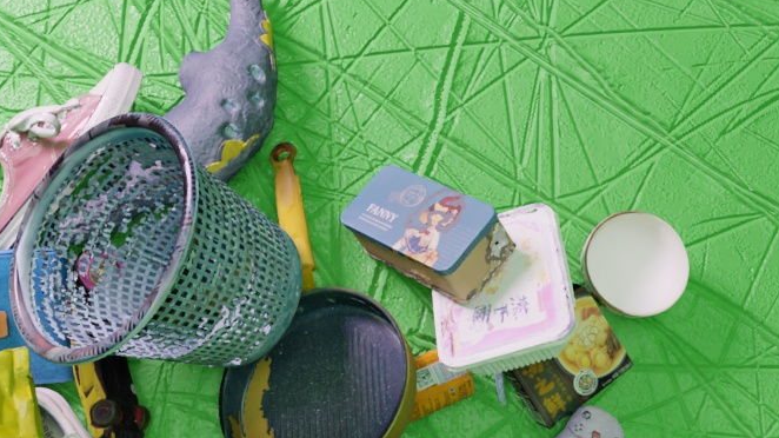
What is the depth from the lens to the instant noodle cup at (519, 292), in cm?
106.5
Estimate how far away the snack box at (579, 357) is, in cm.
110.8
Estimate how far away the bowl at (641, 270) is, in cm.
114.6
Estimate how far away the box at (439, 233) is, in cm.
108.2
